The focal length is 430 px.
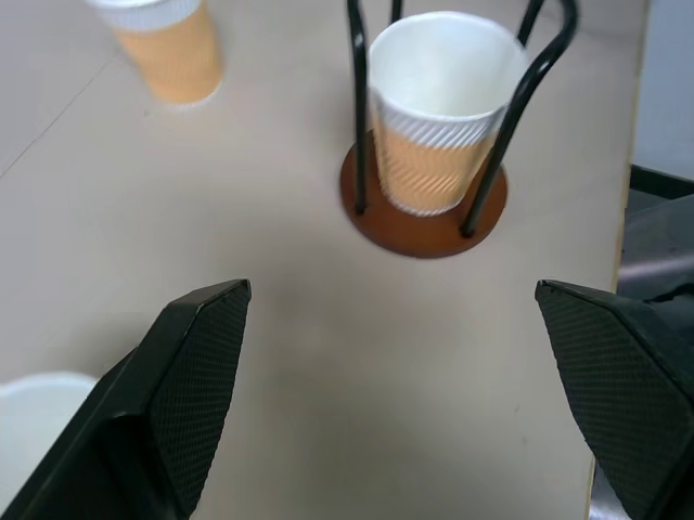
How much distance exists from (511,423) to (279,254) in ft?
0.527

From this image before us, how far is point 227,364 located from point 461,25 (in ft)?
0.646

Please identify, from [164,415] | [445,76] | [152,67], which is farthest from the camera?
[152,67]

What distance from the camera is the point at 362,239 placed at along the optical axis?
0.268 m

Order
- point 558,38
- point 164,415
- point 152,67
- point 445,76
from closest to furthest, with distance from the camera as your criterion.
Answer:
1. point 164,415
2. point 558,38
3. point 445,76
4. point 152,67

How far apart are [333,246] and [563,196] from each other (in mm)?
151

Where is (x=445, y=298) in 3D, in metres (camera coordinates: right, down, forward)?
(0.057, 0.021, 0.248)

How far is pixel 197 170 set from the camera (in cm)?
29.4

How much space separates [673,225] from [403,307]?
1.018 feet

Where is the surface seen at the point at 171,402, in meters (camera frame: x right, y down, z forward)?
(-0.026, 0.021, 0.064)

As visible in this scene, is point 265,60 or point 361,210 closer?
point 361,210

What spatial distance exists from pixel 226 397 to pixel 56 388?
10.5 cm

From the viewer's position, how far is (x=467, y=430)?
0.217 meters

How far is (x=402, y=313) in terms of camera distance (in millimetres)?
245

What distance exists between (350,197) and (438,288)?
0.260ft

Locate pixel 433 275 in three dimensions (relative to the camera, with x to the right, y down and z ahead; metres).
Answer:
(0.051, 0.008, 0.254)

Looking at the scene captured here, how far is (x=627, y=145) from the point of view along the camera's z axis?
0.289 m

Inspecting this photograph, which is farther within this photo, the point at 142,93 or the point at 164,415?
the point at 142,93

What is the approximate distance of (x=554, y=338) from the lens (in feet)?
0.319

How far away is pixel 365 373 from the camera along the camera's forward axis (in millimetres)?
230

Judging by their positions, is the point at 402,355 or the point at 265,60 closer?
the point at 402,355

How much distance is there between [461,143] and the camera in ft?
0.630

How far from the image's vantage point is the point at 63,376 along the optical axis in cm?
15.2
